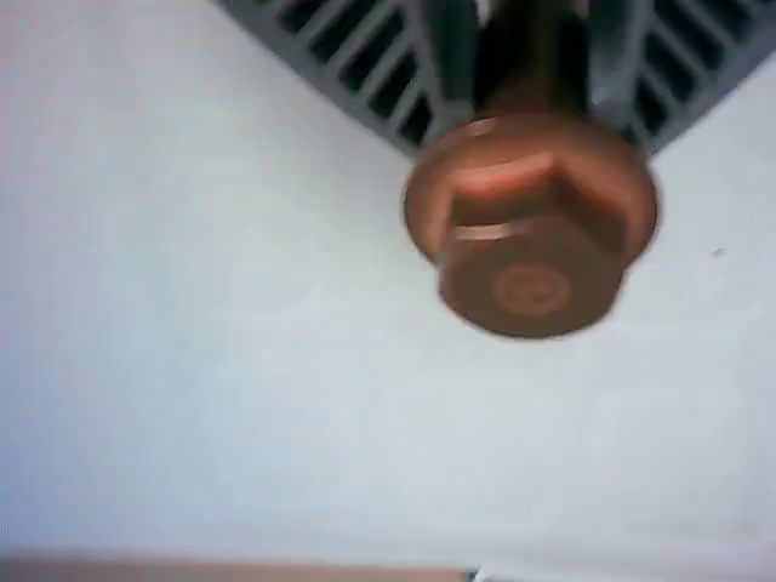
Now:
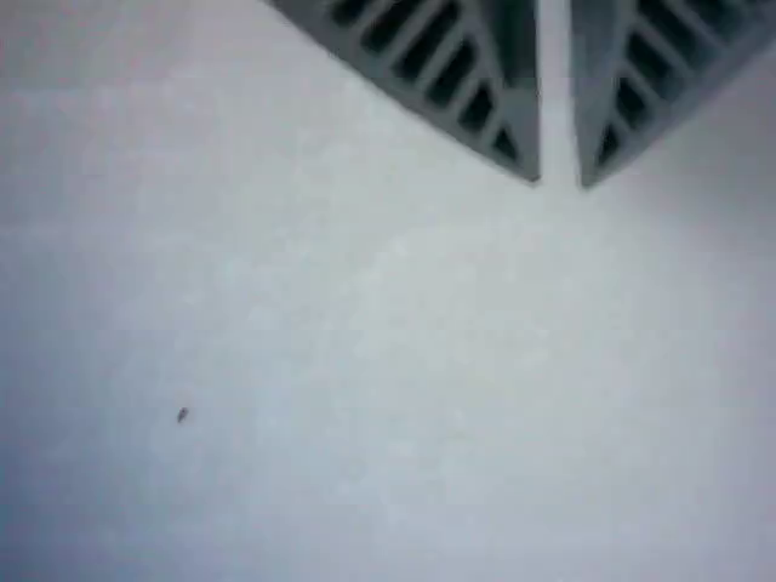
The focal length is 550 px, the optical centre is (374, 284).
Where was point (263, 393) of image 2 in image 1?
[94, 405]
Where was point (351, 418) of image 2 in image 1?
[148, 422]
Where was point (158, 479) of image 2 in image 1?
[22, 453]
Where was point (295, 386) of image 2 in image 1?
[115, 401]
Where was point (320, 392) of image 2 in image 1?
[131, 405]
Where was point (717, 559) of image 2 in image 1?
[344, 504]
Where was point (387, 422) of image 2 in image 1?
[170, 425]
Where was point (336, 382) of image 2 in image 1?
[142, 400]
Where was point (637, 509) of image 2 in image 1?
[306, 476]
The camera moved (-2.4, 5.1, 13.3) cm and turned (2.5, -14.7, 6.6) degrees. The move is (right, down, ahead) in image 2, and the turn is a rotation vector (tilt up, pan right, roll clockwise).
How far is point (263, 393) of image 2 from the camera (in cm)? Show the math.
Same point in image 1: (94, 405)
Lens distortion: small
Without the rotation = (94, 405) rotated by (-2.5, 14.7, -6.6) degrees = (267, 440)
Shift in y = 440 − 393 = 47 px
Pixels from centre = 440 − 284 = 156 px
Depth = (focal length × move down − pixels from centre × move ahead) / shift = (550 × 5.1 − 156 × 13.3) / 47 = (2805 − 2074.8) / 47 = 730.2 / 47 = 15.5 cm
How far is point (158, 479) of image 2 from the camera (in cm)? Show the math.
Same point in image 1: (22, 453)
Lens distortion: small
Without the rotation = (22, 453) rotated by (-2.5, 14.7, -6.6) degrees = (212, 487)
Shift in x = 212 − 158 = 54 px
Pixels from centre = 212 − 374 = -162 px
Depth = (focal length × move right − pixels from centre × move ahead) / shift = (550 × (-2.4) − (-162) × 13.3) / 54 = (-1320 − (-2154.6)) / 54 = 834.6 / 54 = 15.5 cm
